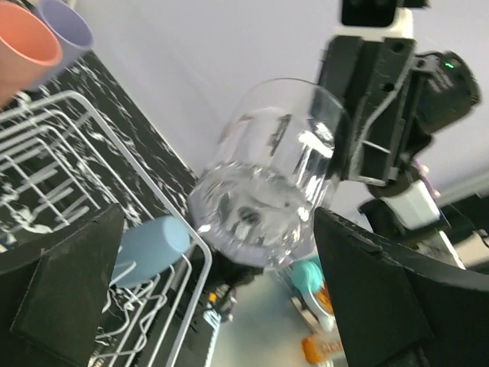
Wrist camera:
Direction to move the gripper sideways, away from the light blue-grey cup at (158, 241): right.
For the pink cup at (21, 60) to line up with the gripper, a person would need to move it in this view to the right.
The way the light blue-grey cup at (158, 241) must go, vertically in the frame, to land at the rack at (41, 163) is up.
